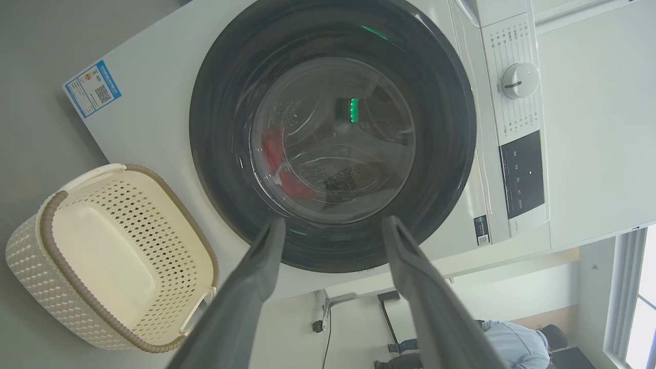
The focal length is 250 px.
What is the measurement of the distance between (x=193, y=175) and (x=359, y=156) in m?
0.302

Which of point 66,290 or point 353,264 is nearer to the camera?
point 66,290

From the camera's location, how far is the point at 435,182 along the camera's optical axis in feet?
1.355

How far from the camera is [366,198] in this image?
0.475 m

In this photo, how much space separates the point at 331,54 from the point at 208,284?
0.457 m

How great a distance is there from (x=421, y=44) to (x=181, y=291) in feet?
1.837

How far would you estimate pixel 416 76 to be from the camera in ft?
1.205

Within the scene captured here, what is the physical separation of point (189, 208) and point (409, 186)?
41.2 cm

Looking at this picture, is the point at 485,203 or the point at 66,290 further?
the point at 485,203

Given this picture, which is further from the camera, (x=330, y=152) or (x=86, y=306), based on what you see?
(x=330, y=152)

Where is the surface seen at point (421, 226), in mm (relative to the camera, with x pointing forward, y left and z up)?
(425, -157, -48)

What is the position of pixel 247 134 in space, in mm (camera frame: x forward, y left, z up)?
(425, 138, 107)

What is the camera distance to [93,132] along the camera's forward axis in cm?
42.4

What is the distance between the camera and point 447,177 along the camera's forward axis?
0.403 m

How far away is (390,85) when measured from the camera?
0.395 meters

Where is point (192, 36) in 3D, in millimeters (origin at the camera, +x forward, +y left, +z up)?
(358, 199, 237)

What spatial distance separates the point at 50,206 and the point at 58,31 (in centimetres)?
39.1

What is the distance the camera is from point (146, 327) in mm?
405

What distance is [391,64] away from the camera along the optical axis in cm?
37.2

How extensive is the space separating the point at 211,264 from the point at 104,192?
22.6 cm

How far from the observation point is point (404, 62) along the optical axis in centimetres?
36.1
